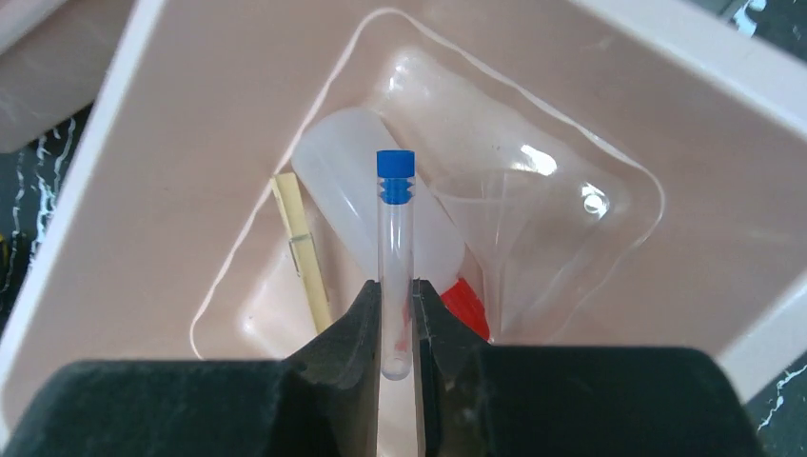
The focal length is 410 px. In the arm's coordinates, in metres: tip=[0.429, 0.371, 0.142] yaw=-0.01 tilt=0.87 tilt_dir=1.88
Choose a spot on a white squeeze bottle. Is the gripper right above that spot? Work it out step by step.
White squeeze bottle: pixel (340, 143)
Where the gripper would land: (433, 258)
Gap right in the picture ≈ -0.049 m
Gap up in the picture ≈ 0.061 m
Picture right, in the arm's axes = (cos(yaw), sin(yaw)) = (cos(-0.01), sin(-0.01)) = (1.000, -0.010)
Picture up, in the arm's axes = (-sin(yaw), cos(yaw)) = (0.010, 1.000)
Move = gap right × picture right + gap up × picture up = -0.049 × (1.000, -0.010) + 0.061 × (0.010, 1.000) = (-0.048, 0.061) m
New position = tip + move = (0.429, 0.371) + (-0.048, 0.061) = (0.381, 0.432) m
Length of the move = √((-0.048)² + 0.061²) = 0.078 m
Lined up (within 0.02 m)? 0.078 ≥ 0.02, so no
